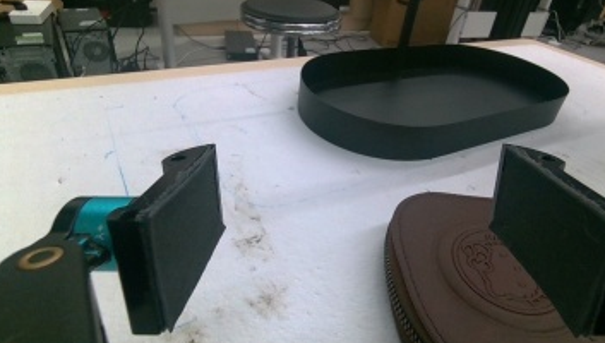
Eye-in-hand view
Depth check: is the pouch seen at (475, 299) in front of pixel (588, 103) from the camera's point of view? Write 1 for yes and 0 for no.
1
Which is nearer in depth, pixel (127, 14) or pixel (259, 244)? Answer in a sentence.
Comparing pixel (127, 14) and pixel (259, 244), the smaller distance from the camera belongs to pixel (259, 244).
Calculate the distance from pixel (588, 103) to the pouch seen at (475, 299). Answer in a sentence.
The vector from pixel (588, 103) to the pouch seen at (475, 299) has a length of 392 mm.
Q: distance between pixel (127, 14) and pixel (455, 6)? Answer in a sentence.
Measured point to point, pixel (127, 14) and pixel (455, 6) are 2103 mm apart.
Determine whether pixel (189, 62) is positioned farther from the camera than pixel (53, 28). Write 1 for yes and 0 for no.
1
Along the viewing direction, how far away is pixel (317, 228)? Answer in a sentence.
The distance from the camera to pixel (317, 228) comes out to 215 mm.
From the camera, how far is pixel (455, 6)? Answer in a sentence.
From the viewpoint of this photo, pixel (455, 6) is 2317 mm away.
